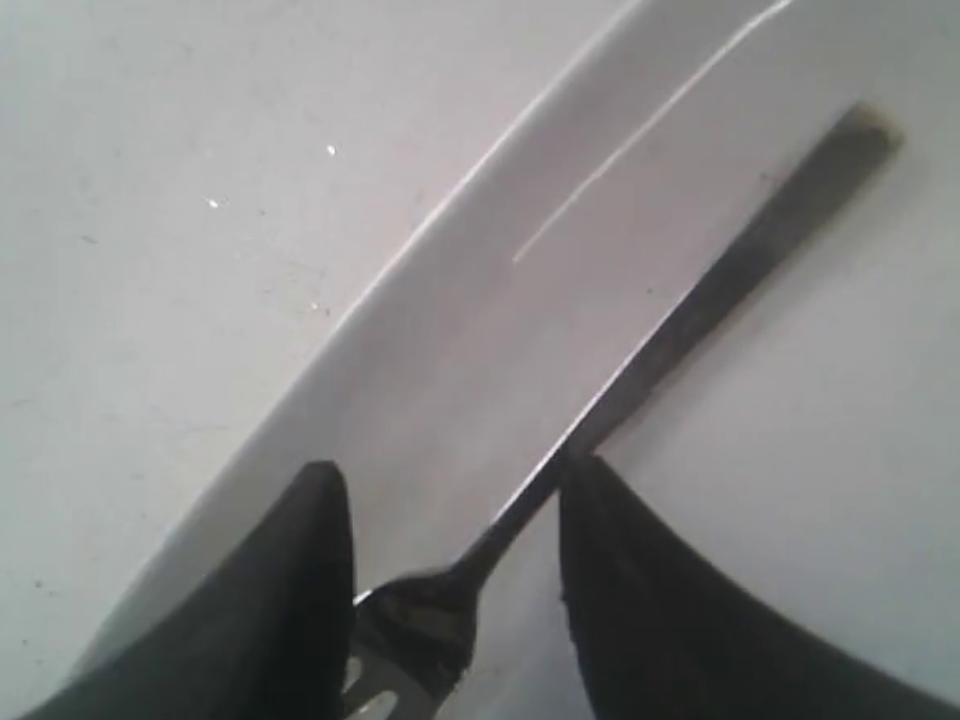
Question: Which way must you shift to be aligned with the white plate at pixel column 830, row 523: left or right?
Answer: right

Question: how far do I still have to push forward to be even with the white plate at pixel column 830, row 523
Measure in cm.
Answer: 2.2 centimeters

